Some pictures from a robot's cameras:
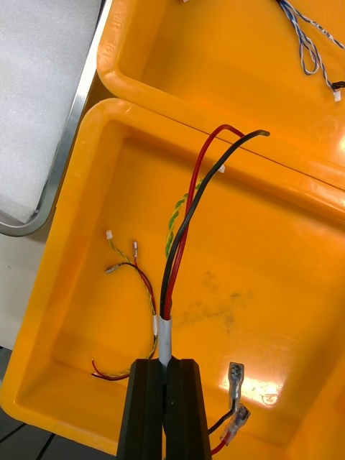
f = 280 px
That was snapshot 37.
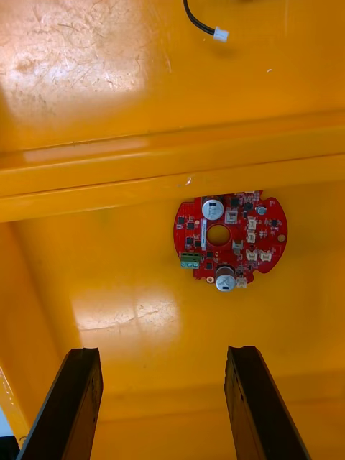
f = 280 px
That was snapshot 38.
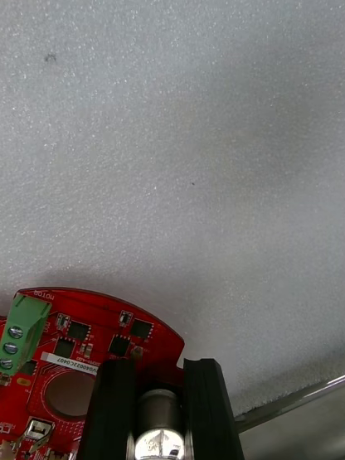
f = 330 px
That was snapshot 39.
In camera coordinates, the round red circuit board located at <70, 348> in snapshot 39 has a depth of 10.0 centimetres.
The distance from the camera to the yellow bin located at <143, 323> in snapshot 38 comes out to 27.5 centimetres.
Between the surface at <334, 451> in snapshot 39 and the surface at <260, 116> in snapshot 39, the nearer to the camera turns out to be the surface at <260, 116> in snapshot 39.
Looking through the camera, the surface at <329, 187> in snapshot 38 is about 22.7 centimetres away.
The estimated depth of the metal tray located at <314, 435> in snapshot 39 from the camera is 13.2 centimetres.
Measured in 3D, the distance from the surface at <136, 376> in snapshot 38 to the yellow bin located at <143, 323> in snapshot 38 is 7.2 centimetres.
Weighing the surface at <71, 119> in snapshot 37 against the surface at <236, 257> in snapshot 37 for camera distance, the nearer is the surface at <71, 119> in snapshot 37.
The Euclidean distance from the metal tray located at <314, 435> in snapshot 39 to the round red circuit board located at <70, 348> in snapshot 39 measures 10.2 centimetres.
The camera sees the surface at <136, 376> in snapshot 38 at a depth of 30.1 centimetres.
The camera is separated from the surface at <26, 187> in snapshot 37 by 27.8 centimetres.
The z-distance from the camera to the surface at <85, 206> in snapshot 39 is 10.1 centimetres.
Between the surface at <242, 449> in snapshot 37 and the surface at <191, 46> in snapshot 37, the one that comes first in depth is the surface at <191, 46> in snapshot 37.
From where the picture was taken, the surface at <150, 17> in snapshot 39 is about 8.6 centimetres away.
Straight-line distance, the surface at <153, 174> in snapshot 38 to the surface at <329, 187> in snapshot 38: 15.5 centimetres.
